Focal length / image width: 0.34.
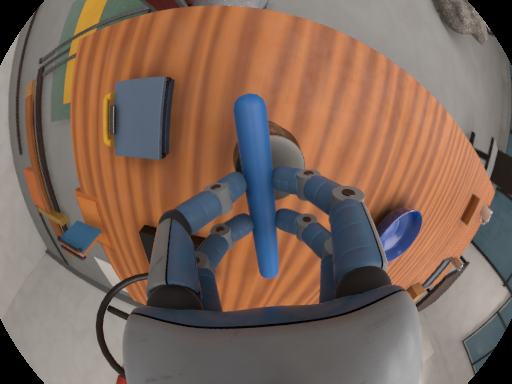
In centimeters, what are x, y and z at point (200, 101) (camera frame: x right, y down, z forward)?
(-8.7, -14.2, 23.4)

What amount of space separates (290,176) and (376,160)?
28.4 cm

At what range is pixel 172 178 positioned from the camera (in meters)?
0.293

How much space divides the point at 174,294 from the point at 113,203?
423 mm

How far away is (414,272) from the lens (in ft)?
1.764

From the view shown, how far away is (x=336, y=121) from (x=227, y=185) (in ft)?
0.792

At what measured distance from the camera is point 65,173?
103.2 centimetres

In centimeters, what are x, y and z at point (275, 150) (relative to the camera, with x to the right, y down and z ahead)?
(1.7, -3.6, 14.5)

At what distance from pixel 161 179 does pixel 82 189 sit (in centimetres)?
28.8

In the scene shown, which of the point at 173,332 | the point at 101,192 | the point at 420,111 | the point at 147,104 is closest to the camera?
the point at 173,332

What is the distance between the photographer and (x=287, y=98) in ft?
0.775

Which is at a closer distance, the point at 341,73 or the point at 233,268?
the point at 341,73

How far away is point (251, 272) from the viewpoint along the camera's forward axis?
1.367 ft

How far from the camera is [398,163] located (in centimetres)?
28.5

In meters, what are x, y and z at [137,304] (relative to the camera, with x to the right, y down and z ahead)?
(-2.079, 1.973, 2.052)

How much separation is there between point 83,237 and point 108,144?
29.1cm

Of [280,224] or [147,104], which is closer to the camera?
[280,224]

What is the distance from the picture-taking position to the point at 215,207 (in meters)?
0.095

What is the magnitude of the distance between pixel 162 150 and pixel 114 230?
31.0 cm

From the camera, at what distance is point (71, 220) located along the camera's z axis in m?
1.322

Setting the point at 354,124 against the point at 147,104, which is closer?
the point at 147,104

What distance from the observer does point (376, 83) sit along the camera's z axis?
214 millimetres

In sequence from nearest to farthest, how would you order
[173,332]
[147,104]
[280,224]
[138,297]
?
1. [173,332]
2. [280,224]
3. [147,104]
4. [138,297]
